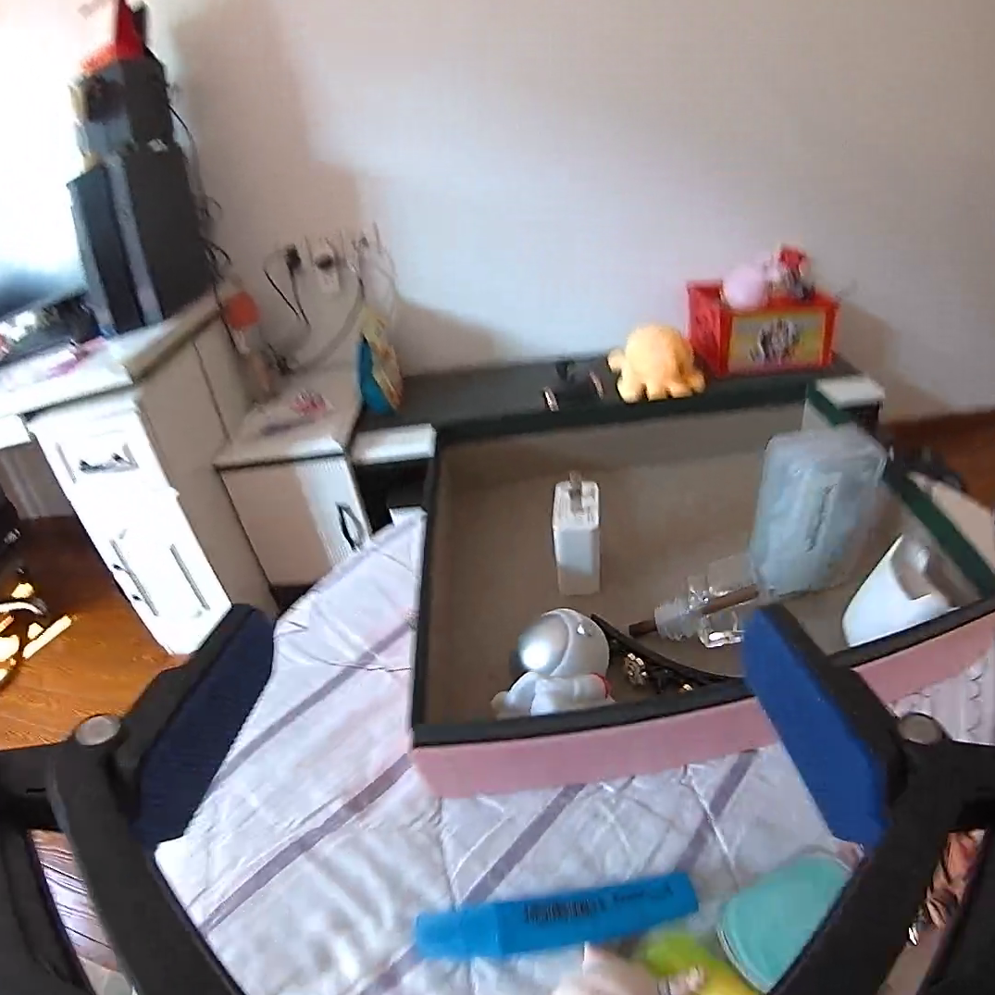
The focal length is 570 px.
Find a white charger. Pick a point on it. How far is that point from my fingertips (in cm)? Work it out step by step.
Where the fingertips would meet: at (502, 593), depth ~ 13.1 cm
White charger: at (577, 534), depth ~ 28.6 cm
Forward = object depth - fingertip depth = 28.6 - 13.1 = 15.5 cm
Right of the fingertips ~ 3.8 cm
Down from the fingertips ~ 1.1 cm
Total distance = sqrt(forward**2 + right**2 + down**2) = sqrt(15.5**2 + 3.8**2 + 1.1**2) = 16.0 cm
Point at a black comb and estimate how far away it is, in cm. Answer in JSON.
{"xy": [655, 664], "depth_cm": 24.7}
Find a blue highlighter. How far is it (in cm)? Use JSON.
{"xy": [558, 914], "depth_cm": 15.2}
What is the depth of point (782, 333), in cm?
118.3
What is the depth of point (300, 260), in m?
1.252
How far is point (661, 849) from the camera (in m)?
0.180
